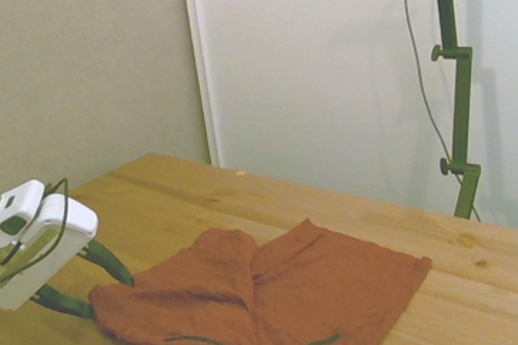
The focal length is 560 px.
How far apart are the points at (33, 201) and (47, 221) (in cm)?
3.1
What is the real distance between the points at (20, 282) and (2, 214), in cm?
12.2
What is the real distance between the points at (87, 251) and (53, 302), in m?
0.113
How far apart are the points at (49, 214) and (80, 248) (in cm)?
7.6
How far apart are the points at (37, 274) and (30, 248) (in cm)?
4.4
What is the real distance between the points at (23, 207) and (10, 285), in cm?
14.9
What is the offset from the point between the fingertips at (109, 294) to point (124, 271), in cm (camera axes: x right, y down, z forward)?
2.6, -3.8, -1.7
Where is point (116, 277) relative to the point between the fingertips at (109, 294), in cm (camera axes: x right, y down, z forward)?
1.7, -3.5, -3.2
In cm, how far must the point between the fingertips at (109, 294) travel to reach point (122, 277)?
5.2
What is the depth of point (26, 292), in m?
0.771
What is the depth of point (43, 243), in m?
0.728
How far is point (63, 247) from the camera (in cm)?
73.3
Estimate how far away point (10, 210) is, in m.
0.697
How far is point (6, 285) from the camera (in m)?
0.762
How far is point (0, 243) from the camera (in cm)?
69.8
